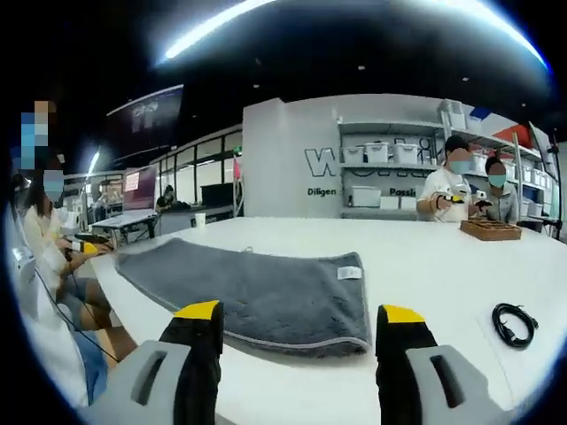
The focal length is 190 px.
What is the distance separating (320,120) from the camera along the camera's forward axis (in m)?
2.742

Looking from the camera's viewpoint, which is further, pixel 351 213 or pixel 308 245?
pixel 351 213

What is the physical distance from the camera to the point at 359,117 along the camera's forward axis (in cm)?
251.5

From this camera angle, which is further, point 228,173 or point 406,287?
point 228,173

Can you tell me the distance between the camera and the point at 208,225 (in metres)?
1.148

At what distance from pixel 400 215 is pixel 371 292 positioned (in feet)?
8.092

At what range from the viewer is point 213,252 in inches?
22.22

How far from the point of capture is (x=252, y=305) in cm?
28.4

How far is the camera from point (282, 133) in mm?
2900

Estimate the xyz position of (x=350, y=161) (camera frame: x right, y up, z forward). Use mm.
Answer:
(734, 778, 2278)

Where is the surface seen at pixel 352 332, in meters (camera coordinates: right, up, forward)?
(0.077, -0.148, 0.210)

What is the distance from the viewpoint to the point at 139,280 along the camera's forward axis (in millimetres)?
330

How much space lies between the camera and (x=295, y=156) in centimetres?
297.3

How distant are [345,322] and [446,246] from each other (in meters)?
0.561

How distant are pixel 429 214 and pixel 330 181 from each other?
1924 mm

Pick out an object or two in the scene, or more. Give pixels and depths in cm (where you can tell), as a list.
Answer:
- counter (443, 274): 33.3 cm
- coiled black cable (514, 323)
- small white label (349, 273): 38.6 cm
- towel (257, 292): 33.0 cm

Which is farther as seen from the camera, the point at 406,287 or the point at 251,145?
the point at 251,145

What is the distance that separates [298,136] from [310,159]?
0.461 metres
